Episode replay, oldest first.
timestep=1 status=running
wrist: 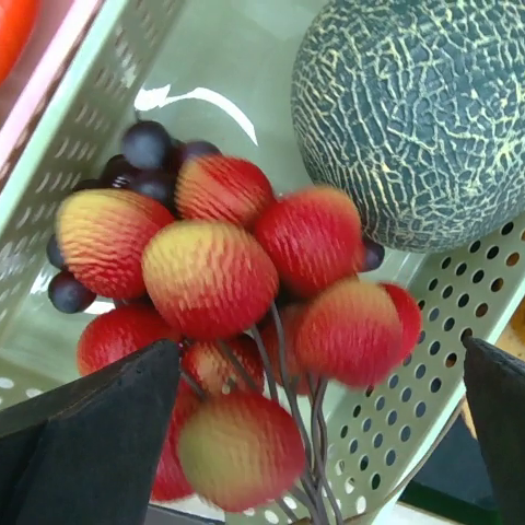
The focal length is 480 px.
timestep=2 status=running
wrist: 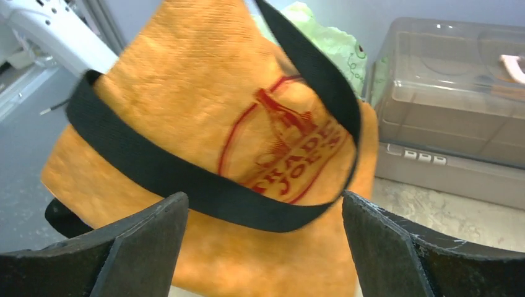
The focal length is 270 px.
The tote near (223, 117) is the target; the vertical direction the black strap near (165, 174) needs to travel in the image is up.
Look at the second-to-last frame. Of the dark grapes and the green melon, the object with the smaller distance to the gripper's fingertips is the green melon.
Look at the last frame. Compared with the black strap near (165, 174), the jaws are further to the right in the image.
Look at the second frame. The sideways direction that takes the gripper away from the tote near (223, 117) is right.
